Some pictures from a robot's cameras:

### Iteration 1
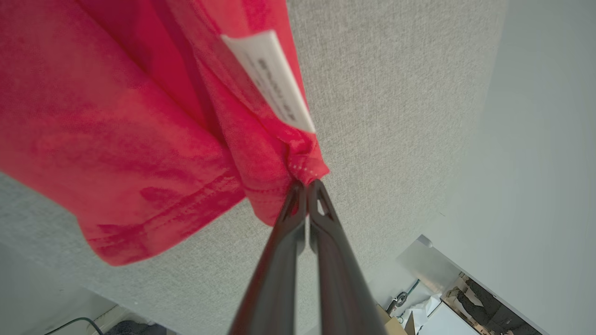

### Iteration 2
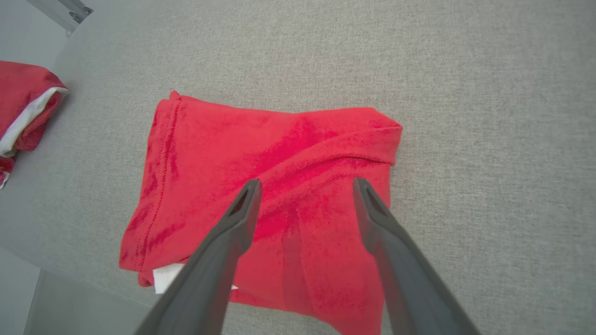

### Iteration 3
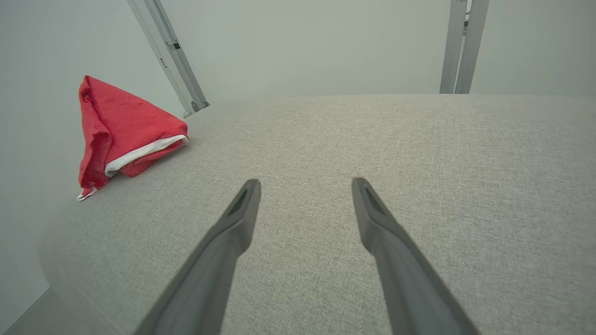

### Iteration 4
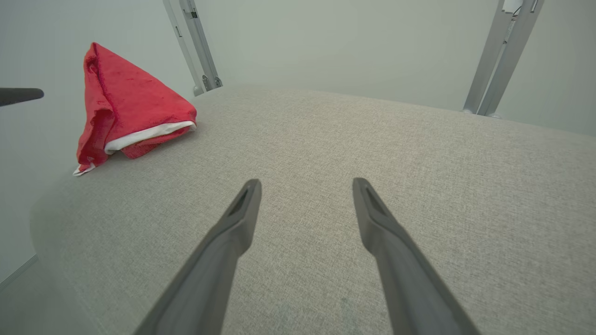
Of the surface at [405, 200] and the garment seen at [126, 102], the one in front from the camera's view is the surface at [405, 200].
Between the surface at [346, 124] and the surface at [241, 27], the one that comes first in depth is the surface at [346, 124].
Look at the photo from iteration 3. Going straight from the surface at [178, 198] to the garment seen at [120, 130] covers 171 mm.
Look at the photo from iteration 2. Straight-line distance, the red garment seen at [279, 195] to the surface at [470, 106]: 158 mm.
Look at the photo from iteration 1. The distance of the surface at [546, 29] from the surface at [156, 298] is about 719 mm.
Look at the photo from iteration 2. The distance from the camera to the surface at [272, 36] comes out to 247 mm.
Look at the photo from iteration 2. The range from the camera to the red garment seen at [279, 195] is 160 mm.
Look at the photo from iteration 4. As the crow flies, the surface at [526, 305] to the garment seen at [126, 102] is 497 mm.
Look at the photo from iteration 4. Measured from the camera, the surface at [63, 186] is 349 mm away.
